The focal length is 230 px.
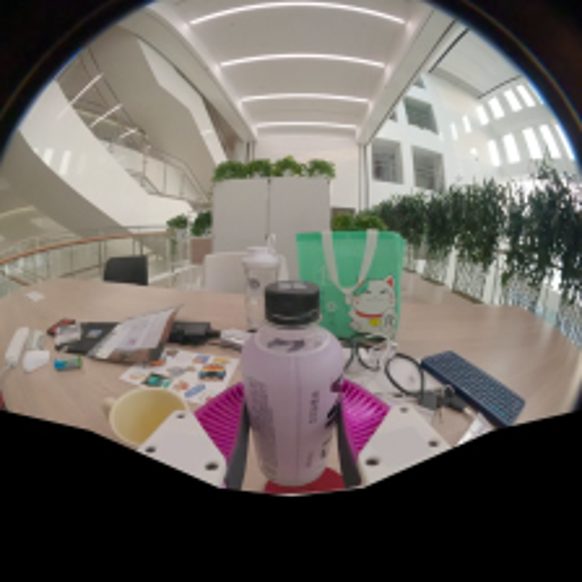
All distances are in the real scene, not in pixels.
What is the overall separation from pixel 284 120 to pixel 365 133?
8.632ft

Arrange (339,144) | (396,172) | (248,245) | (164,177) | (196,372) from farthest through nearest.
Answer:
(339,144) > (396,172) > (164,177) > (248,245) > (196,372)

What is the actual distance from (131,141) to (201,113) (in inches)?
75.25

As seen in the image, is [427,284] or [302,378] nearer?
[302,378]

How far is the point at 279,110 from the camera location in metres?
5.14

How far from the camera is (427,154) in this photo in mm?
4571

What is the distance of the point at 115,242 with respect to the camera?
3.47m

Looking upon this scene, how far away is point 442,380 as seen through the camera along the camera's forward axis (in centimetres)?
34.0

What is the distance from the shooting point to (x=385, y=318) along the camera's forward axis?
1.628 feet

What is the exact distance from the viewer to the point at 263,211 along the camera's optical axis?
279.2cm

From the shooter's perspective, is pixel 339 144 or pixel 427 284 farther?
pixel 339 144

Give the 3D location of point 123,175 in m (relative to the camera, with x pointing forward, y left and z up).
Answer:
(3.036, 3.323, 2.249)

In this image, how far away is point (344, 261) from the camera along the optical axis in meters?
0.50

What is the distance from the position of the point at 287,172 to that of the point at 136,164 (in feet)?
11.75

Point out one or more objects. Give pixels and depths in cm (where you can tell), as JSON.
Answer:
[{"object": "green cup", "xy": [341, 271], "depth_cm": 50.9}, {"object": "yellow bowl", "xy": [146, 411], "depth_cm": 19.6}, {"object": "counter", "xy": [481, 333], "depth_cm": 53.2}, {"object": "clear plastic bottle", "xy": [294, 378]}]

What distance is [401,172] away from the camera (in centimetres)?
529.5

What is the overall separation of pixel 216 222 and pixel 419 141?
558.9 centimetres

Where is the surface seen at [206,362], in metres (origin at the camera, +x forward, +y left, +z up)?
(0.420, 0.173, -0.147)
